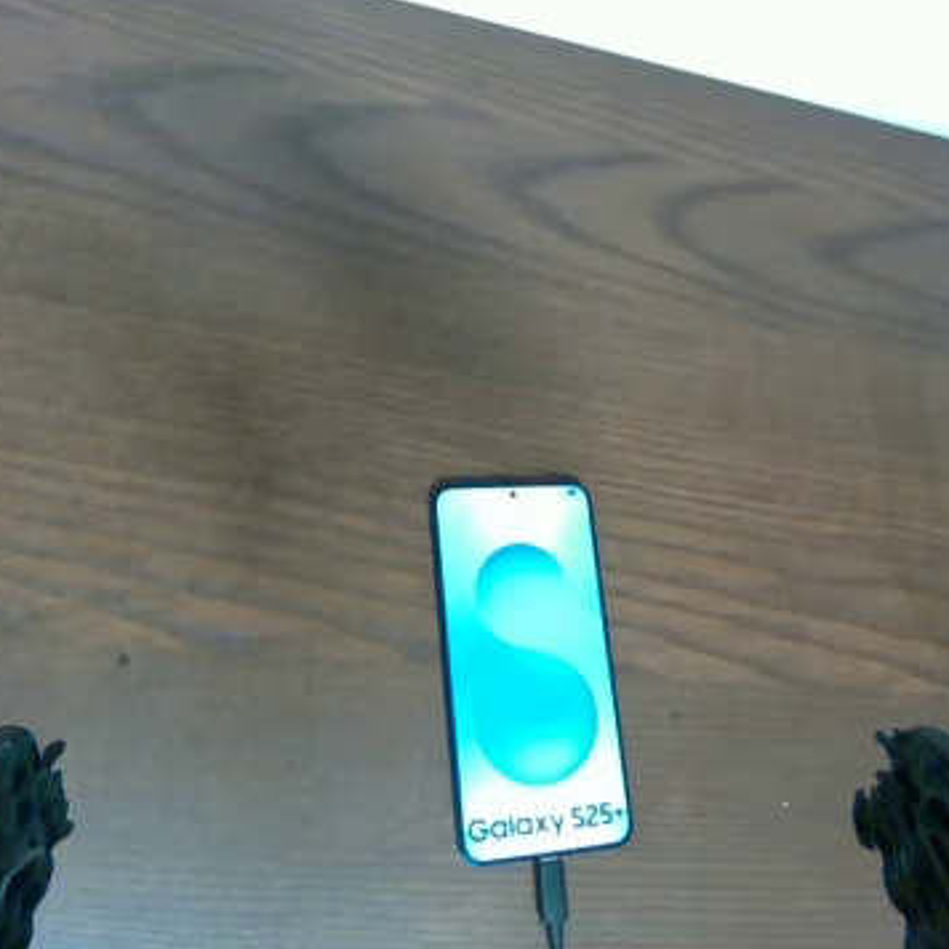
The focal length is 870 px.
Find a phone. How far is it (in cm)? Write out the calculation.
Pixel: (523, 630)
Endpoints: (505, 482), (549, 855)
Size in the image = sqrt((549 - 505)^2 + (855 - 482)^2) = 376 px
Real size ≈ 15.7 cm
Distance = focal length * real size / size in the image = 870 * 15.7 / 376 = 36.3 cm
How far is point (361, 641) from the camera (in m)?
0.36
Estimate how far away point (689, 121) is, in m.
0.50
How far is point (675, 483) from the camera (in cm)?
42.5
